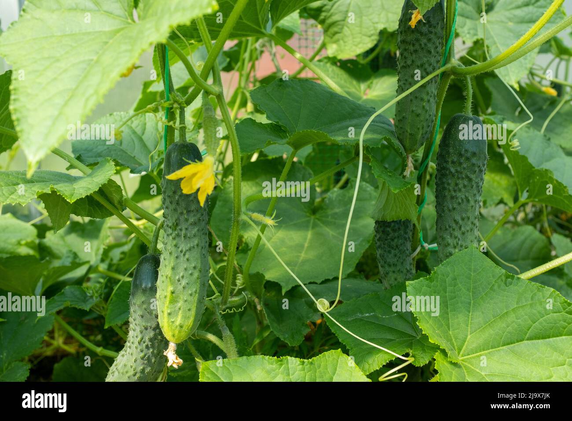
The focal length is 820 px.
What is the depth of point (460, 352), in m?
0.470
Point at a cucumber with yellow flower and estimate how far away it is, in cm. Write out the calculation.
Pixel: (184, 244)
Edge pixels: (177, 366), (189, 142)
Span in the image = √((189 − 177)² + (366 − 142)²) = 224 px
Physical span ≈ 12.3 cm
Distance from the camera = focal length × physical span ÷ span in the image = 820 × 12.3 ÷ 224 = 45.0 cm
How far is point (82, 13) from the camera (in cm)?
39.9
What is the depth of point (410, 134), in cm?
50.6
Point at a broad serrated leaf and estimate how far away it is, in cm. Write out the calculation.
Pixel: (284, 369)
Edge pixels: (201, 370), (358, 369)
Span in the image = √((358 − 201)² + (370 − 369)²) = 157 px
Physical span ≈ 8.9 cm
Distance from the camera = focal length × physical span ÷ span in the image = 820 × 8.9 ÷ 157 = 46.5 cm
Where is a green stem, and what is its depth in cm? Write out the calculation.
Pixel: (236, 165)
Edge pixels: (224, 304), (238, 2)
Span in the image = √((238 − 224)² + (304 − 2)²) = 302 px
Physical span ≈ 17.3 cm
Distance from the camera = focal length × physical span ÷ span in the image = 820 × 17.3 ÷ 302 = 47.0 cm
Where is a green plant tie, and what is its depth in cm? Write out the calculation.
Pixel: (166, 99)
Edge pixels: (165, 152), (166, 46)
Span in the image = √((166 − 165)² + (152 − 46)²) = 106 px
Physical span ≈ 6.2 cm
Distance from the camera = focal length × physical span ÷ span in the image = 820 × 6.2 ÷ 106 = 48.0 cm
